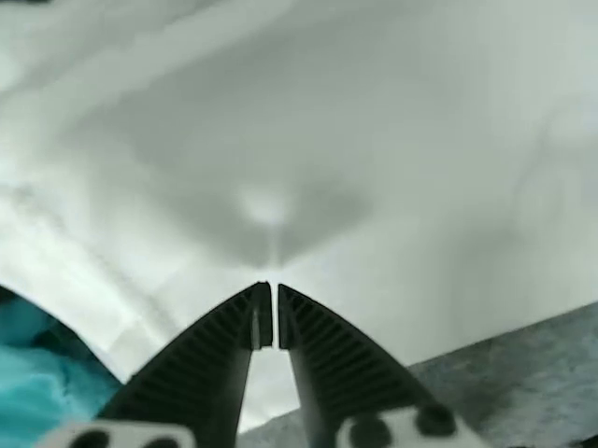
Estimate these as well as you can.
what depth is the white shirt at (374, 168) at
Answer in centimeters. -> 12.1
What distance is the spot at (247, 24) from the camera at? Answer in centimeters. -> 9.6
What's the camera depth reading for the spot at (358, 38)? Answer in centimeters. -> 10.1
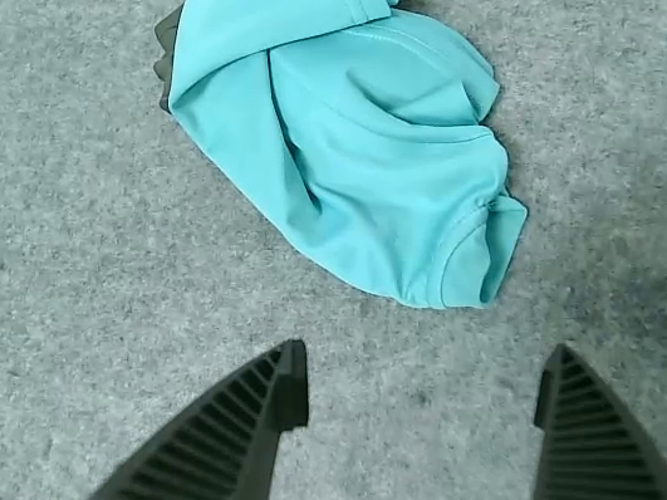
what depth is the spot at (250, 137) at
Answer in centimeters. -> 29.1
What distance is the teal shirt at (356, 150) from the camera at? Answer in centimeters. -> 27.4
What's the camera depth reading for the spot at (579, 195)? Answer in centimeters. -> 28.4
